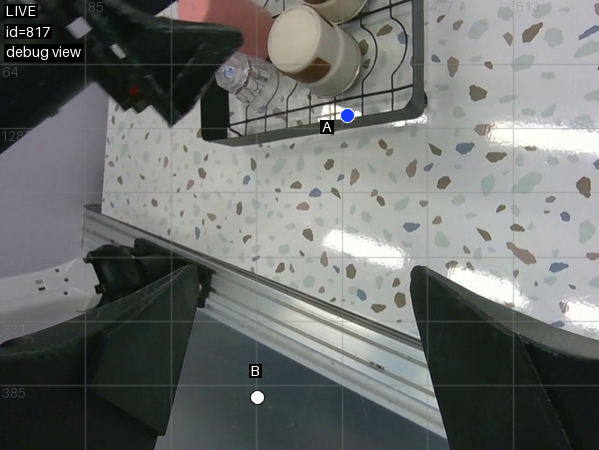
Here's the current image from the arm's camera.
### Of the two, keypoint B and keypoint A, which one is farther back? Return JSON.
{"answer": "keypoint B"}

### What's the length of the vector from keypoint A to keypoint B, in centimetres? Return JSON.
{"answer_cm": 43.1}

